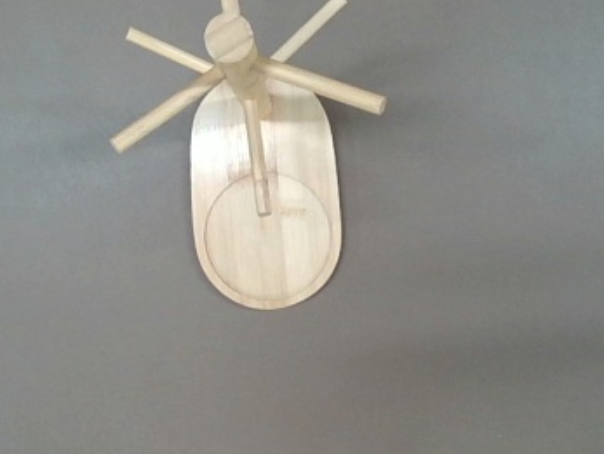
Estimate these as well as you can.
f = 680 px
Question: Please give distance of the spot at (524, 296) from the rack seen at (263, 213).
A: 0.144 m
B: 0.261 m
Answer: B

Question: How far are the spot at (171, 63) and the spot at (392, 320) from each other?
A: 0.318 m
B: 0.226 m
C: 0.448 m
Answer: A

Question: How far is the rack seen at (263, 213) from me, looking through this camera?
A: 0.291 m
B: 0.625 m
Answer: B

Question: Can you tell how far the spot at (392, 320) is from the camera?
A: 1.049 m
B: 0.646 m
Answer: B

